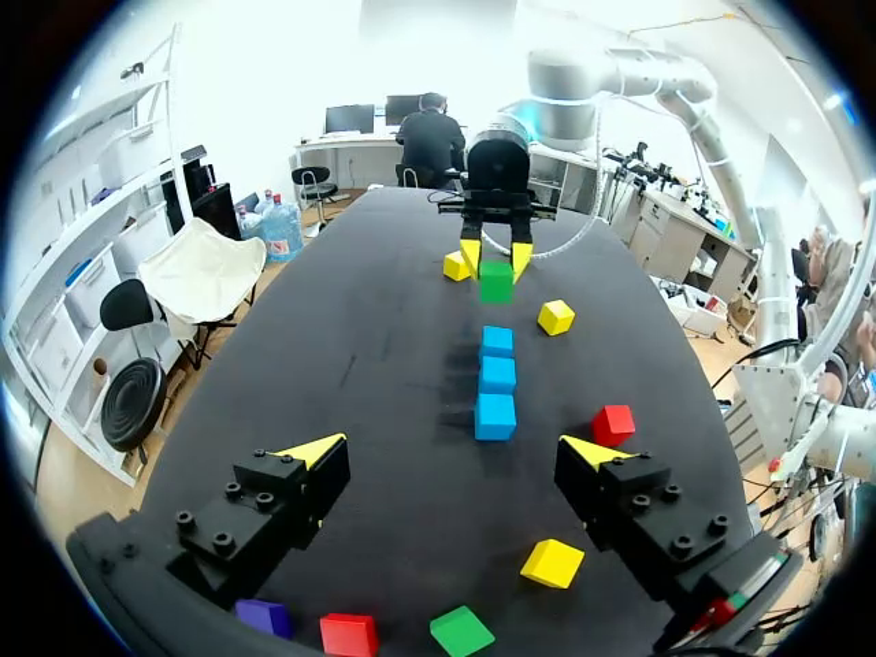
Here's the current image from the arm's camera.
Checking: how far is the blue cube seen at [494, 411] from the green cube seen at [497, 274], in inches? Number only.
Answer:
4.6
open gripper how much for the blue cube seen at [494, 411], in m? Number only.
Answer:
0.033
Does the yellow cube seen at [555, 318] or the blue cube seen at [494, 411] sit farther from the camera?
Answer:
yellow cube
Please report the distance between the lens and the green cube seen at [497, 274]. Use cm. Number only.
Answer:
24.8
